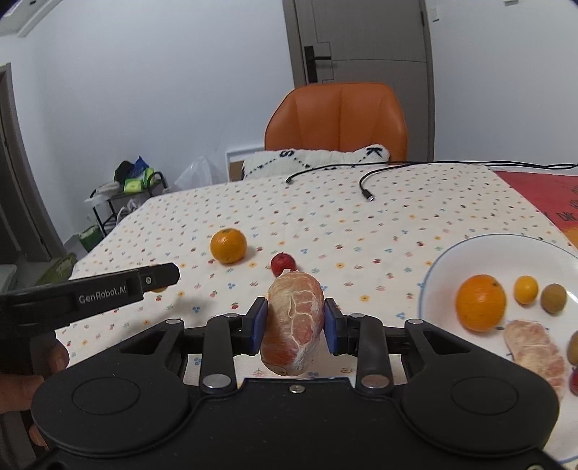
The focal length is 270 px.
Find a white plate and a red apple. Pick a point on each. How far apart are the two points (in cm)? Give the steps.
White plate: at (504, 256), depth ≈ 19.2 cm
Red apple: at (280, 258), depth ≈ 25.1 cm
Difference across the image ≈ 20.5 cm
Depth difference = 25.1 − 19.2 = 5.9 cm
Distance = √(difference across the image² + depth difference²) = √(20.5² + 5.9²) = 21.3 cm
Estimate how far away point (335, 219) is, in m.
0.339
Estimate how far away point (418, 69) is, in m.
1.328
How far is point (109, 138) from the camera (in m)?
1.571
